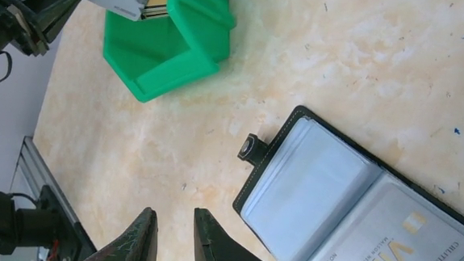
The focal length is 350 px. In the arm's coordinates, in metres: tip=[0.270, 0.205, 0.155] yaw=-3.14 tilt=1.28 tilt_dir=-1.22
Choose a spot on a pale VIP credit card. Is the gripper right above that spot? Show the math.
Pale VIP credit card: at (395, 236)
Going straight down, the gripper lands at: (324, 230)
Error right in the picture ≈ 0.042 m
Error up in the picture ≈ -0.006 m
Picture right, in the arm's axes = (cos(yaw), sin(yaw)) = (cos(-3.14), sin(-3.14)) = (-1.000, -0.002)
Picture up, in the arm's axes = (-sin(yaw), cos(yaw)) = (0.002, -1.000)
Move = error right × picture right + error up × picture up = 0.042 × (-1.000, -0.002) + (-0.006) × (0.002, -1.000) = (-0.042, 0.006) m
New position = tip + move = (0.270, 0.205) + (-0.042, 0.006) = (0.228, 0.211) m
Length of the move = √((-0.042)² + 0.006²) = 0.042 m
Lined up (within 0.02 m)? 0.042 ≥ 0.02, so no
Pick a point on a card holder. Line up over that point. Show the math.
Card holder: at (338, 183)
Going straight down, the gripper lands at: (324, 230)
Error right in the picture ≈ 0.013 m
Error up in the picture ≈ 0.029 m
Picture right, in the arm's axes = (cos(yaw), sin(yaw)) = (cos(-3.14), sin(-3.14)) = (-1.000, -0.002)
Picture up, in the arm's axes = (-sin(yaw), cos(yaw)) = (0.002, -1.000)
Move = error right × picture right + error up × picture up = 0.013 × (-1.000, -0.002) + 0.029 × (0.002, -1.000) = (-0.013, -0.029) m
New position = tip + move = (0.270, 0.205) + (-0.013, -0.029) = (0.257, 0.176) m
Length of the move = √((-0.013)² + (-0.029)²) = 0.032 m
Lined up before the move (within 0.02 m)? 0.032 ≥ 0.02, so no
